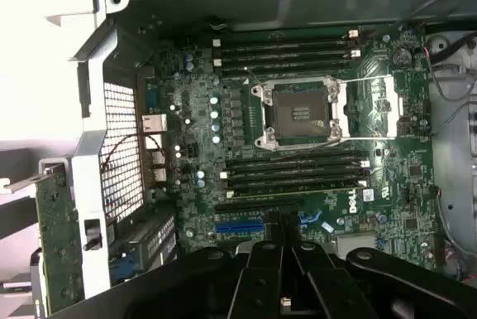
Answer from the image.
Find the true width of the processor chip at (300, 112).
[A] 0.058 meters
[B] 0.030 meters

A

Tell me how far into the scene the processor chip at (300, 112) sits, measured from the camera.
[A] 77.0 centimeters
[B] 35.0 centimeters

B

